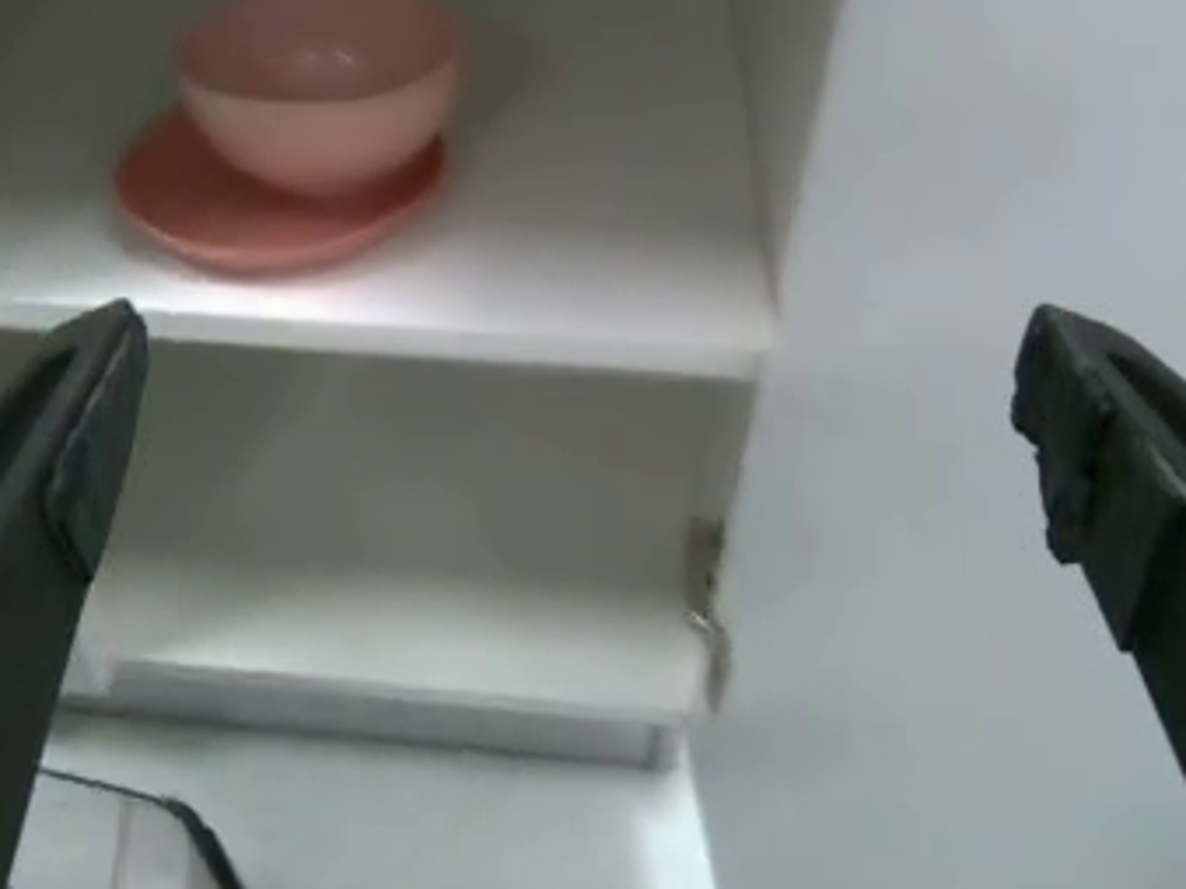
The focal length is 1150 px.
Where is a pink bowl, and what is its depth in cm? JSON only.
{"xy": [323, 57], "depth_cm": 60.4}
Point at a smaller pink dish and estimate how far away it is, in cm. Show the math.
Pixel: (246, 229)
Edge pixels: (115, 180), (410, 217)
Apparent size = √((410 - 115)² + (217 - 180)²) = 297 px
True size ≈ 14.8 cm
Depth = focal length × true size / apparent size = 1150 × 14.8 / 297 = 57.3 cm
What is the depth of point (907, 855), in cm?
35.6
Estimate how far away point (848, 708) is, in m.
0.40
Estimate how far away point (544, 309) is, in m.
0.51
